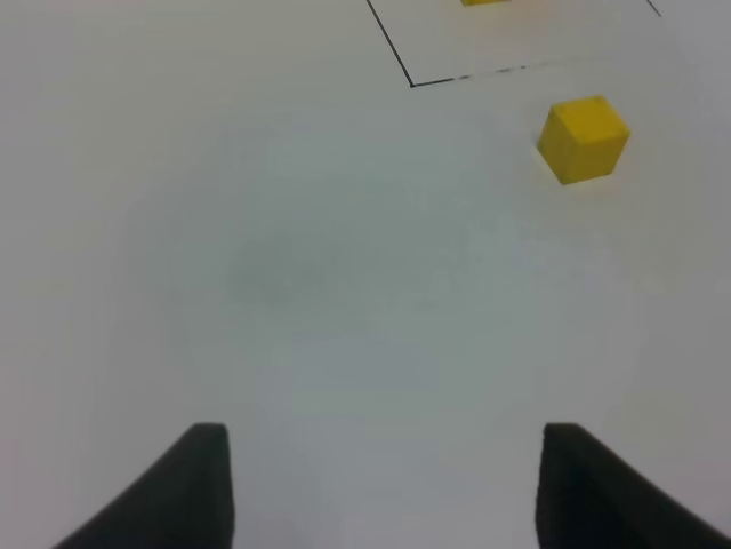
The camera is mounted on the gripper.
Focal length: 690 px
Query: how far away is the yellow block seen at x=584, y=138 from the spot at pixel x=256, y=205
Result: About 21.7 centimeters, straight-line.
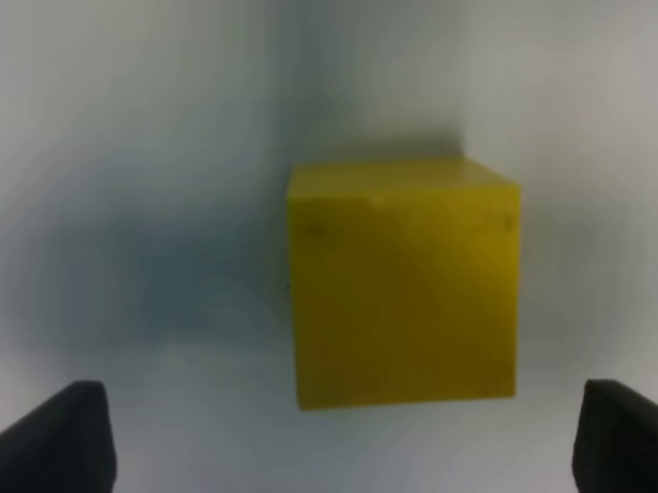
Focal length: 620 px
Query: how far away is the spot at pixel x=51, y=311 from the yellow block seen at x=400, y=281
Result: About 8.6 centimeters, straight-line.
